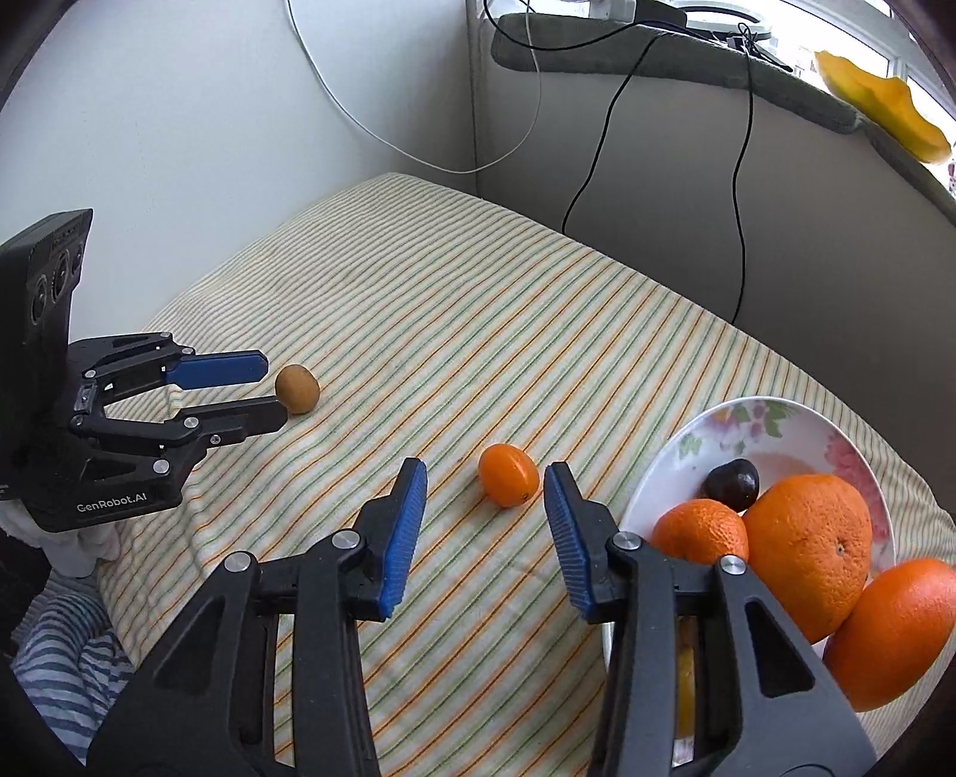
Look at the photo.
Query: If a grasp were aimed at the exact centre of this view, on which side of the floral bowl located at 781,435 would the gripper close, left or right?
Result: left
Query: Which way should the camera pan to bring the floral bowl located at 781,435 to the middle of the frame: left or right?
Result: right
